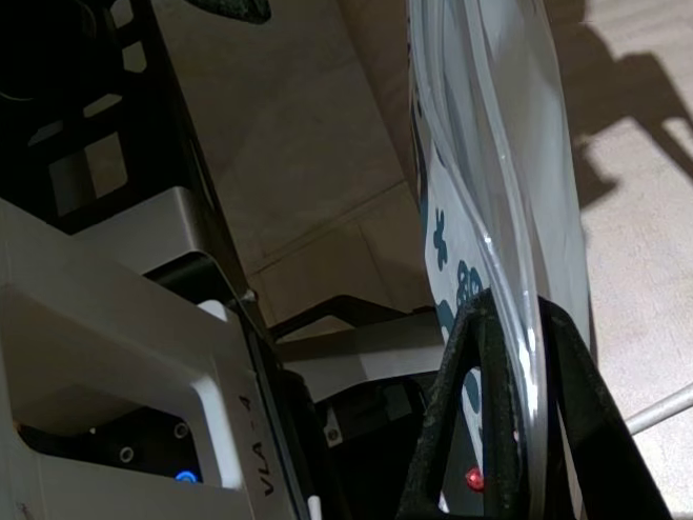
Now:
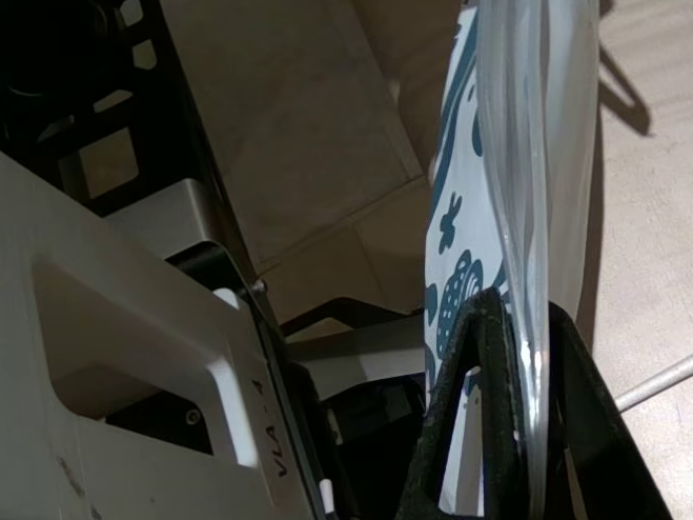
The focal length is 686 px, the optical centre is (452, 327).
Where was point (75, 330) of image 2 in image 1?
[50, 355]
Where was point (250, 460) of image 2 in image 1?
[234, 481]
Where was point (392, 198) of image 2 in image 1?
[395, 192]
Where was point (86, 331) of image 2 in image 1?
[62, 356]
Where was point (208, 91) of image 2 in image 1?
[211, 82]
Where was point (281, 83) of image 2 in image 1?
[284, 74]
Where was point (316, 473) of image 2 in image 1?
[305, 488]
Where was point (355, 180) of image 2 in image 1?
[358, 173]
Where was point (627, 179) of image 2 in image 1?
[616, 203]
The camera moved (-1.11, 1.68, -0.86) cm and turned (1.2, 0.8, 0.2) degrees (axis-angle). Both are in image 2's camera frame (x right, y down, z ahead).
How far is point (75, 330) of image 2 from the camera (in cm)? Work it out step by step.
In image 1: (50, 355)
Lens distortion: small
With the camera's turn undone = (50, 355) rotated by (-1.2, -0.8, -0.2) degrees = (37, 371)
Disparity in y = 371 - 330 = 41 px
Pixels from centre = 371 - 327 = 44 px
Depth = (focal length × move down - pixels from centre × move ahead) / disparity = (686 × 1.68 - 44 × (-0.86)) / 41 = (1152.48 - (-37.84)) / 41 = 1190.32 / 41 = 29.0 cm
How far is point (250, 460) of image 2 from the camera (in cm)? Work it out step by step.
In image 1: (234, 481)
Lens distortion: small
With the camera's turn undone = (234, 481) rotated by (-1.2, -0.8, -0.2) degrees = (223, 498)
Disparity in y = 498 - 460 = 38 px
Pixels from centre = 498 - 327 = 171 px
Depth = (focal length × move down - pixels from centre × move ahead) / disparity = (686 × 1.68 - 171 × (-0.86)) / 38 = (1152.48 - (-147.06)) / 38 = 1299.54 / 38 = 34.2 cm
